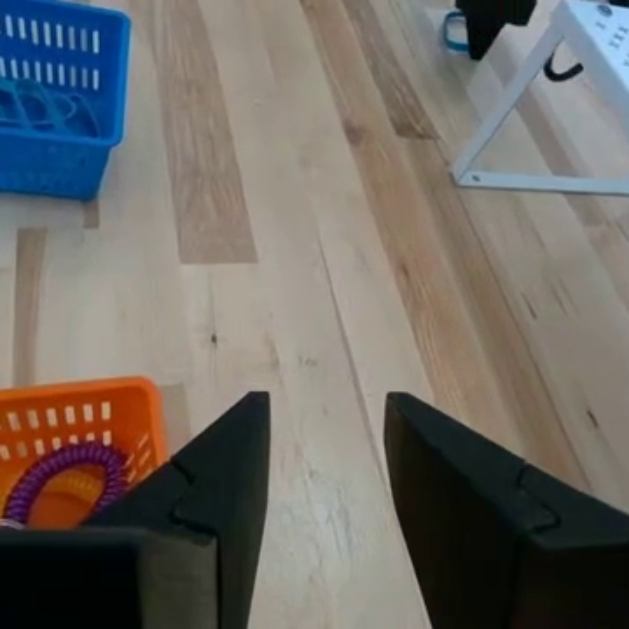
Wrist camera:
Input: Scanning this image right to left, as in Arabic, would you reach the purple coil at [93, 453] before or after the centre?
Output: after
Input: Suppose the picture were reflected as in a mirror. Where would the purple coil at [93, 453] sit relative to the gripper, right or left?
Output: right
